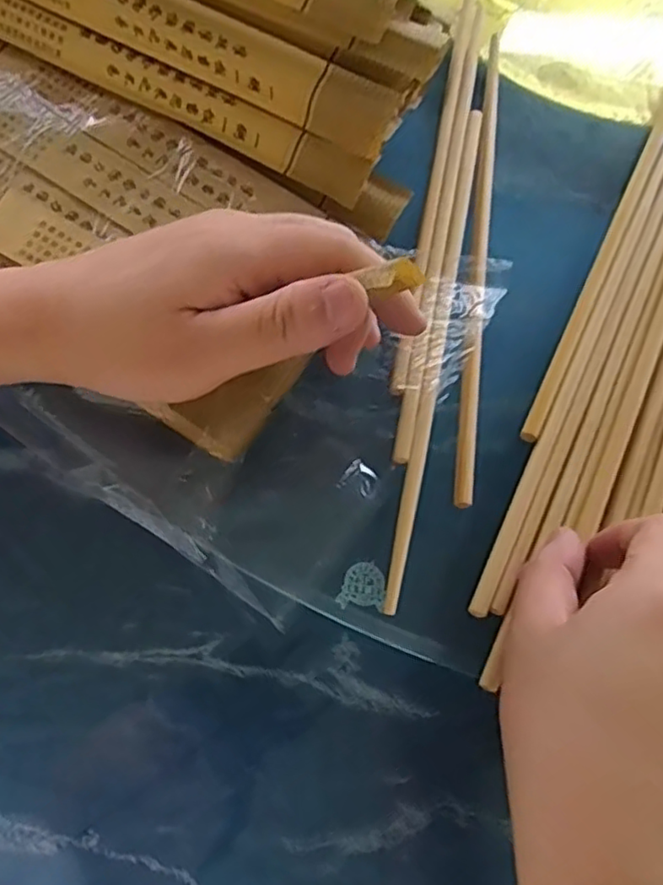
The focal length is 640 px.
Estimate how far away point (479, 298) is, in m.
0.307
